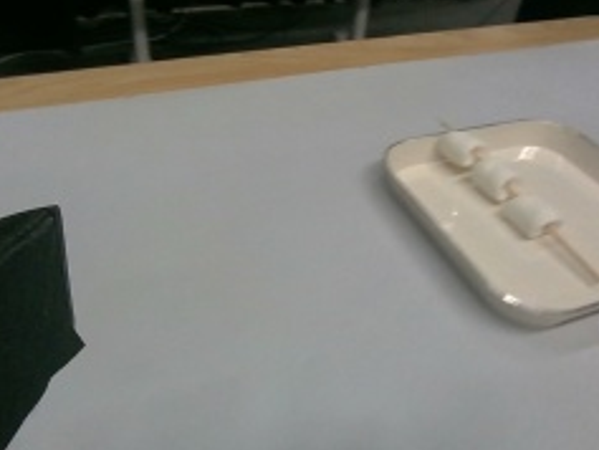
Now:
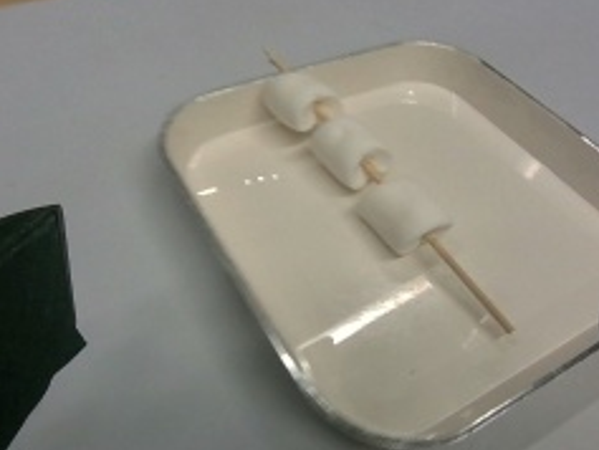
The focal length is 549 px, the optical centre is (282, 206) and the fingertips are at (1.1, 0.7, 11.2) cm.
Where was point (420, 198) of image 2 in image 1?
[544, 204]
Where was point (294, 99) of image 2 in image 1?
[462, 146]
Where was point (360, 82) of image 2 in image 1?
[498, 142]
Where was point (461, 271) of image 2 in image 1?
[571, 249]
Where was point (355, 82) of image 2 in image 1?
[495, 141]
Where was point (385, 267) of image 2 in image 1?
[521, 245]
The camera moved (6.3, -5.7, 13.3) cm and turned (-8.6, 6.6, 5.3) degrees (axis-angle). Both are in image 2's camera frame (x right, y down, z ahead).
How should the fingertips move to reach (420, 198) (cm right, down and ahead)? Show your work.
Match in image 1: (544, 204)
Lens distortion: small
Without the rotation = (544, 204) rotated by (8.6, -6.6, -5.3) degrees = (468, 102)
Disparity in y = 102 - 198 = -96 px
Pixels from centre = 102 - 206 = -104 px
Depth = (focal length * move down - pixels from centre * move ahead) / disparity = (549 * (-5.7) - (-104) * 13.3) / (-96) = (-3129.3 - (-1383.2)) / (-96) = -1746.1 / (-96) = 18.2 cm
Right of the camera = (x - centre x) * depth / focal length = (420 - 282) * 18.2 / 549 = 4.6 cm
Down from the camera = (y - centre y) * depth / focal length = (198 - 206) * 18.2 / 549 = -0.3 cm
From the fingertips = (right, down, depth) - fingertips = (4.6, -0.3, 18.2) - (1.1, 0.7, 11.2) = (3.5, -1.0, 7.0) cm
Between the fingers? no
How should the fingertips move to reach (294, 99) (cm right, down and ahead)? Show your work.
Match in image 1: (462, 146)
Lens distortion: small
Without the rotation = (462, 146) rotated by (8.6, -6.6, -5.3) degrees = (388, 50)
Disparity in x = 388 - 294 = 94 px
Pixels from centre = 388 - 282 = 106 px
Depth = (focal length * move right - pixels from centre * move ahead) / disparity = (549 * 6.3 - 106 * 13.3) / 94 = (3458.7 - 1409.8) / 94 = 2048.9 / 94 = 21.8 cm
Right of the camera = (x - centre x) * depth / focal length = (294 - 282) * 21.8 / 549 = 0.5 cm
Down from the camera = (y - centre y) * depth / focal length = (99 - 206) * 21.8 / 549 = -4.2 cm
From the fingertips = (right, down, depth) - fingertips = (0.5, -4.2, 21.8) - (1.1, 0.7, 11.2) = (-0.6, -4.9, 10.6) cm
Between the fingers? no
